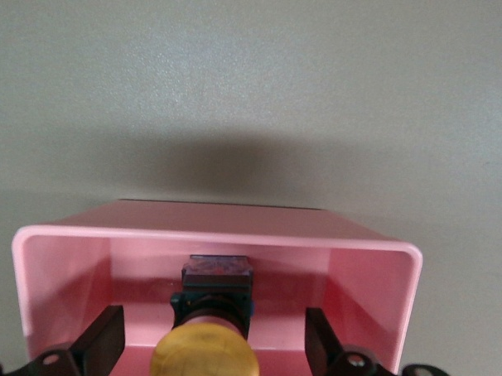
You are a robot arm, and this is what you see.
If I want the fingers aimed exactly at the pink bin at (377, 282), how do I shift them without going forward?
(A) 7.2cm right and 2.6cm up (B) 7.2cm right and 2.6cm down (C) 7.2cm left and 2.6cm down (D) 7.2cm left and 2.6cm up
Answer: (A)
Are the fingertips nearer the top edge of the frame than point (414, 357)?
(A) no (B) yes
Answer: (B)
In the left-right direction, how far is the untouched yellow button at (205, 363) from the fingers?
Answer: 0.1cm left
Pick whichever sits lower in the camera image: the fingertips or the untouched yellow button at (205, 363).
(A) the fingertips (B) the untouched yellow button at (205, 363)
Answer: (B)
